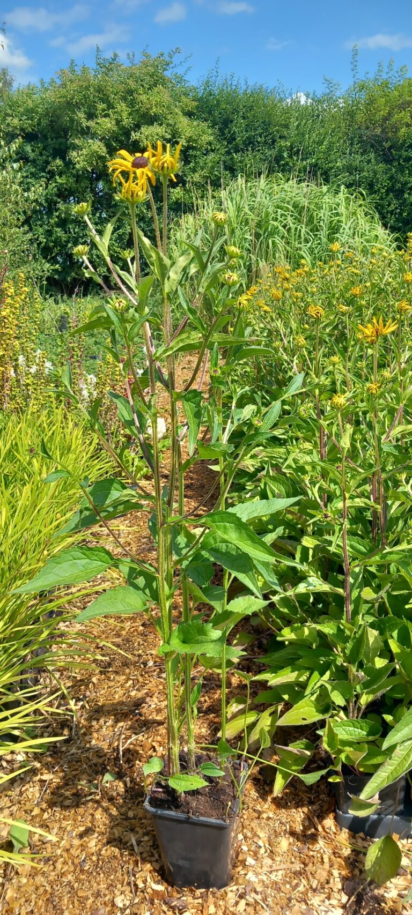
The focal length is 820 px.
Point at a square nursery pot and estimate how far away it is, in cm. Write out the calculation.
Pixel: (196, 846)
Endpoints: (144, 806), (230, 870)
Span in the image = √((230 − 144)² + (870 − 806)²) = 107 px
True span ≈ 16.8 cm
Distance from the camera = focal length × true span ÷ span in the image = 820 × 16.8 ÷ 107 = 128.7 cm
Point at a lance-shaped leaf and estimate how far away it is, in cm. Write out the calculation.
Pixel: (70, 568)
Endpoints: (15, 592), (109, 552)
Span in the image = √((109 − 15)² + (592 − 552)²) = 102 px
True span ≈ 13.1 cm
Distance from the camera = focal length × true span ÷ span in the image = 820 × 13.1 ÷ 102 = 105.3 cm
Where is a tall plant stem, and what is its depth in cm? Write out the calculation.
Pixel: (224, 572)
Endpoints: (219, 388), (224, 739)
Span in the image = √((224 − 219)² + (739 − 388)²) = 351 px
True span ≈ 52.6 cm
Distance from the camera = focal length × true span ÷ span in the image = 820 × 52.6 ÷ 351 = 122.9 cm
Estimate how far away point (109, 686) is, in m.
1.776
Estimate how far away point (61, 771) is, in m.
1.570
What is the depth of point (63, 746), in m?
1.635
